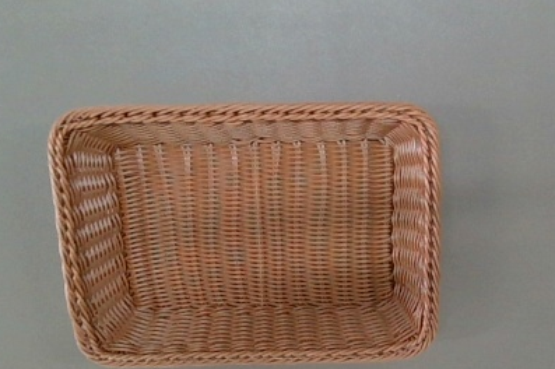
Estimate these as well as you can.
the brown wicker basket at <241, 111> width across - 9 in
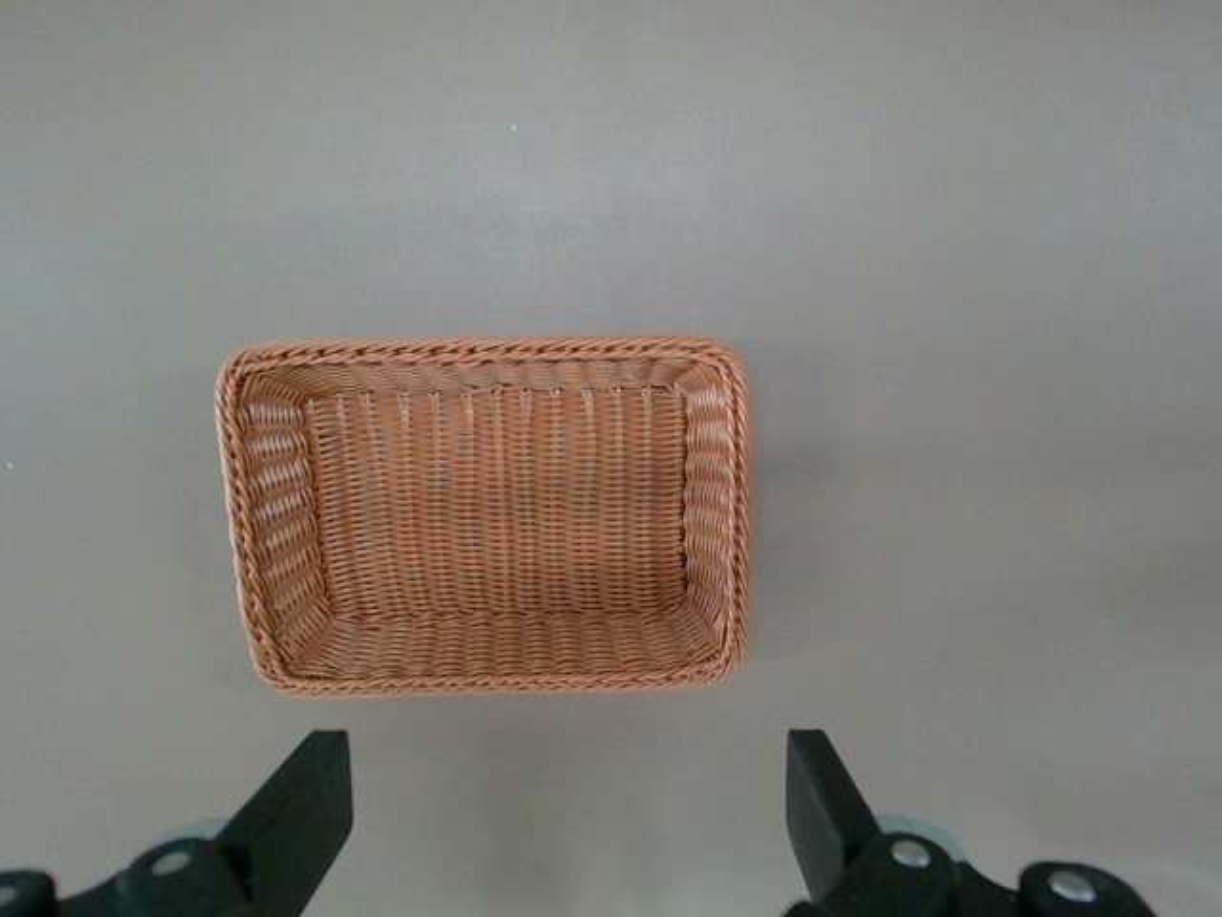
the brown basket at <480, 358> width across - 9 in
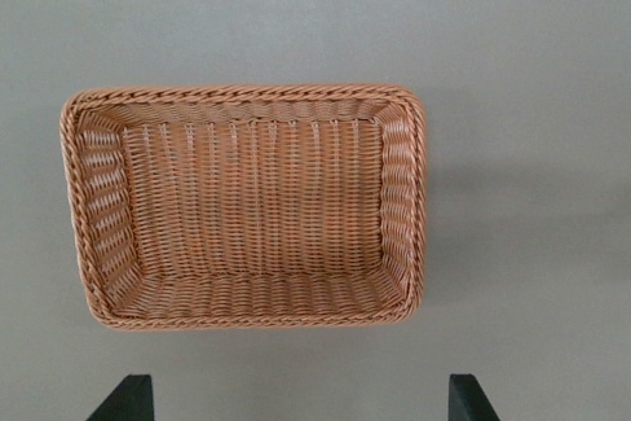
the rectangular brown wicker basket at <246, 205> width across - 10 in
